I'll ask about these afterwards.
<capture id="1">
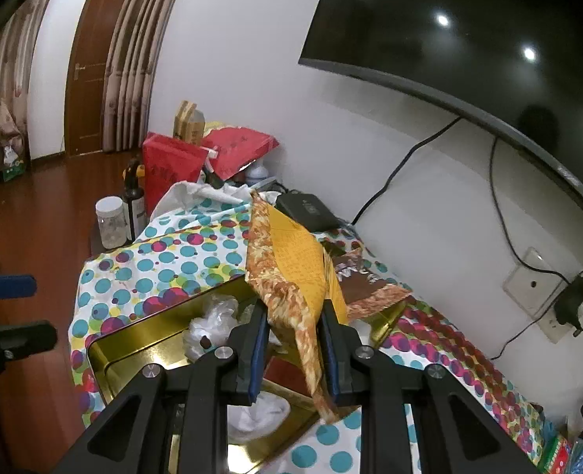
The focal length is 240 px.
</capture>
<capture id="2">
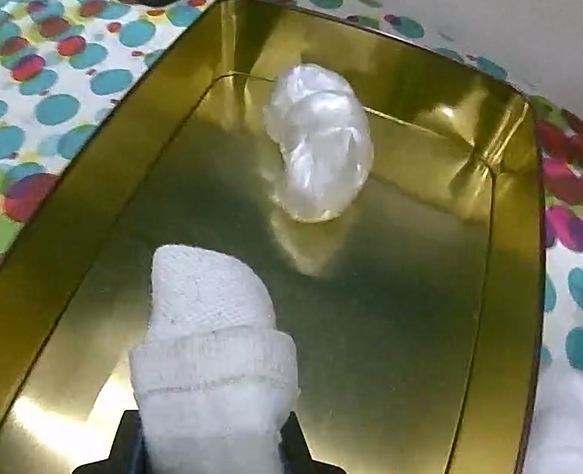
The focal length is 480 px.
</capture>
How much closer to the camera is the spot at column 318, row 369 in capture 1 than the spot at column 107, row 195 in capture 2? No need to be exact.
88mm
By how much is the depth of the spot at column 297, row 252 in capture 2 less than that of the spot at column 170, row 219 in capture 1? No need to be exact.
215mm
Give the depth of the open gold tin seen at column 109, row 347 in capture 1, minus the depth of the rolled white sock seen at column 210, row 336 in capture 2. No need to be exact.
43mm
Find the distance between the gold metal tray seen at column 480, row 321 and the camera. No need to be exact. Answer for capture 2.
about 182mm
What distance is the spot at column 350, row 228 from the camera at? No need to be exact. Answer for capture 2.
about 200mm
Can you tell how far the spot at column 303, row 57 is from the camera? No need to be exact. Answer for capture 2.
about 225mm
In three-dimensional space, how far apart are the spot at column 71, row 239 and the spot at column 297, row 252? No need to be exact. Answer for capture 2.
about 87mm
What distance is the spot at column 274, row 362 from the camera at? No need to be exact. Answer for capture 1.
about 198mm
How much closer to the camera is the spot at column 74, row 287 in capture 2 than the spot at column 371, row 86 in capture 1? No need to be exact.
220mm
